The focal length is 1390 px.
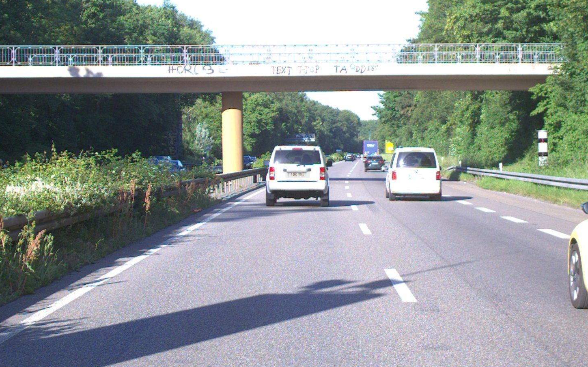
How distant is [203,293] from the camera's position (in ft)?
48.9

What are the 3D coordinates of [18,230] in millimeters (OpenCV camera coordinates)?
(-2916, 495, 14761)

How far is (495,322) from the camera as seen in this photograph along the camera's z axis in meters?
12.6

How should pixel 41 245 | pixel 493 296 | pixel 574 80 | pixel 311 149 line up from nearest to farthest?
1. pixel 493 296
2. pixel 41 245
3. pixel 311 149
4. pixel 574 80

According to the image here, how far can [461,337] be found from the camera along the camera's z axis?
11.5m

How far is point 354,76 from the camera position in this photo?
71514 millimetres

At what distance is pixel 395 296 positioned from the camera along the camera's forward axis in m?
14.7

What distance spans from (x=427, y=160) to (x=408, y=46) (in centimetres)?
2565

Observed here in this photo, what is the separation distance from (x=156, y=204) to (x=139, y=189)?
13.2ft

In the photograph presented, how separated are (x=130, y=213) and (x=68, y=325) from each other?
11.1 m

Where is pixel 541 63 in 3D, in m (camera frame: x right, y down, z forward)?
(12.39, -5.97, 69.43)

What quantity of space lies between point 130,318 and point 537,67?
58.8 m

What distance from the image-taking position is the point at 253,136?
72853mm

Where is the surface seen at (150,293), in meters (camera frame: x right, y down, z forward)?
(-1.53, 1.17, 14.89)

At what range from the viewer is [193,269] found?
18.1 metres

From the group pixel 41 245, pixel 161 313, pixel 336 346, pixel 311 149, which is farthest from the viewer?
pixel 311 149

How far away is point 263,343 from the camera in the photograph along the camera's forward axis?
11073mm

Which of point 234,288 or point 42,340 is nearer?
point 42,340

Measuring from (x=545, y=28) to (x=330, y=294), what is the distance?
212 feet

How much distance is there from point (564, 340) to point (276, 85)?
6046 centimetres

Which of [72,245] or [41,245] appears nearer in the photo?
[41,245]

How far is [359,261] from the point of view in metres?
19.2

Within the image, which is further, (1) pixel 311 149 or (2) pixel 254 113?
(2) pixel 254 113
